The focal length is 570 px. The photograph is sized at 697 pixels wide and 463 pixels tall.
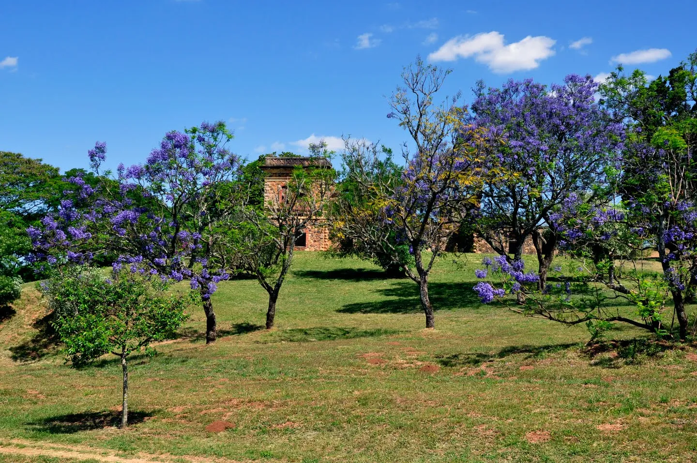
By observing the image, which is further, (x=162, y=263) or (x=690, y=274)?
(x=162, y=263)

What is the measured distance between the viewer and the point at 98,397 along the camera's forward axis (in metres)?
20.8

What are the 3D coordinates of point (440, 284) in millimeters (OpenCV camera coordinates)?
(7496, 4351, 46969)

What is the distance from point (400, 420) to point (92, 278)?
1077cm

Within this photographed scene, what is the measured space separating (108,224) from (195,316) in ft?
31.7

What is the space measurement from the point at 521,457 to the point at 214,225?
22558mm

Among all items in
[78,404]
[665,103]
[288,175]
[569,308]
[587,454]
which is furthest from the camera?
[288,175]

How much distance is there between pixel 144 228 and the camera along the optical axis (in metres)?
30.2

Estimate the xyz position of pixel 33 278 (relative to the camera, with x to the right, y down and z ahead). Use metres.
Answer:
(-28.23, 4.25, 51.53)

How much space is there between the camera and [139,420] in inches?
681

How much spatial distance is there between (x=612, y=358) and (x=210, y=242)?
20.0 meters

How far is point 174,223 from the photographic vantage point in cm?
2892

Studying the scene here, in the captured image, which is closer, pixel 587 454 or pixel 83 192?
pixel 587 454

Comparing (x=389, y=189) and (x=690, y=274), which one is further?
(x=389, y=189)

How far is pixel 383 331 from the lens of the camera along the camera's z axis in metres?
30.6

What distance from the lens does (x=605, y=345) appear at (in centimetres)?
2042

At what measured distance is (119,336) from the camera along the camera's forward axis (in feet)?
53.1

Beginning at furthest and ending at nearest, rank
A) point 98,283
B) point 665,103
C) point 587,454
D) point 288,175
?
point 288,175
point 665,103
point 98,283
point 587,454

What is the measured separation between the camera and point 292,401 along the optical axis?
17703 millimetres

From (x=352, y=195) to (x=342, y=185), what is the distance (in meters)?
6.61

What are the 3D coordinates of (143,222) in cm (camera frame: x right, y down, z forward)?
(-1072, -48, 3012)

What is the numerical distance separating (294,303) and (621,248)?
23.1m

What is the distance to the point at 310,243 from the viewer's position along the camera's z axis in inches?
2581
